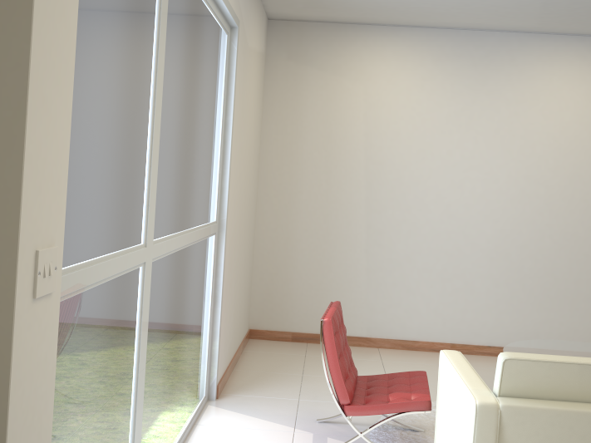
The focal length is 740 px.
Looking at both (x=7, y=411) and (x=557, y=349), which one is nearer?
(x=7, y=411)

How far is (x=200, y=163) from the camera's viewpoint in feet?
14.5

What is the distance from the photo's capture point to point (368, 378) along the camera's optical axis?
16.0 feet

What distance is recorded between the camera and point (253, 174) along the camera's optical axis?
6870mm

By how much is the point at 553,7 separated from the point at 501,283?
8.74 ft

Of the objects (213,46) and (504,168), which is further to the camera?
(504,168)

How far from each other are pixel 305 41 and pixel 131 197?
4.68 metres

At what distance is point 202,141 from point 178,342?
1.19 meters

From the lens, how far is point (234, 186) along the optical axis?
5549mm

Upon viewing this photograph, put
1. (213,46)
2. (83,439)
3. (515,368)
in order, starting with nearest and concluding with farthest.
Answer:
(83,439)
(515,368)
(213,46)

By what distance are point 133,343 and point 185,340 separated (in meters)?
1.22

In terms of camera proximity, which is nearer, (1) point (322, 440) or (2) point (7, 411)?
(2) point (7, 411)

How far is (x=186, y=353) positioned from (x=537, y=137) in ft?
14.4

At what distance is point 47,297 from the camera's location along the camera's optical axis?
169cm

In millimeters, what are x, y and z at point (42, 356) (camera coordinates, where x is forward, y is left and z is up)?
(1688, 573, -304)

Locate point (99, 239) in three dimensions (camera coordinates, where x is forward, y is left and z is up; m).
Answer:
(2.55, 0.68, -0.06)

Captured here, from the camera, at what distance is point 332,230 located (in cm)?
731

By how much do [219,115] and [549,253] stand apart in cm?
387

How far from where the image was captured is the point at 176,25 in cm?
349

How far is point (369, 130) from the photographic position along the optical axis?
724cm

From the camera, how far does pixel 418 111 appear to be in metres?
7.21

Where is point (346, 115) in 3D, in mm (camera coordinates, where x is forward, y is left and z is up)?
(7244, -502, 1047)

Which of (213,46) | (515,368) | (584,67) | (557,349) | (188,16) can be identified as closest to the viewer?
(515,368)
